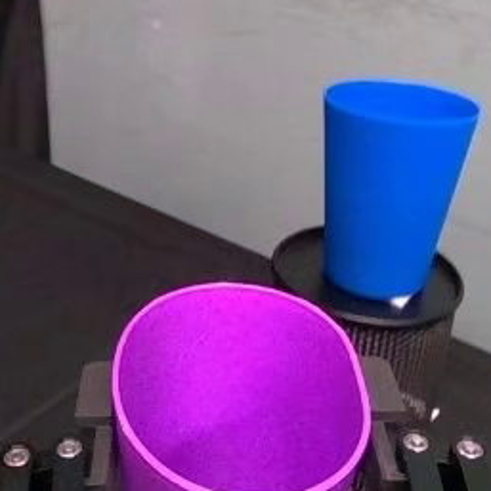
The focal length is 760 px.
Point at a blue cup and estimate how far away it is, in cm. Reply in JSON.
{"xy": [400, 136], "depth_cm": 28.3}
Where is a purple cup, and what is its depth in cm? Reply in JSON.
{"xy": [243, 419], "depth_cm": 17.4}
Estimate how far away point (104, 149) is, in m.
1.066
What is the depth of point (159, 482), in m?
0.132
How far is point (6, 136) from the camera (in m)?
1.083
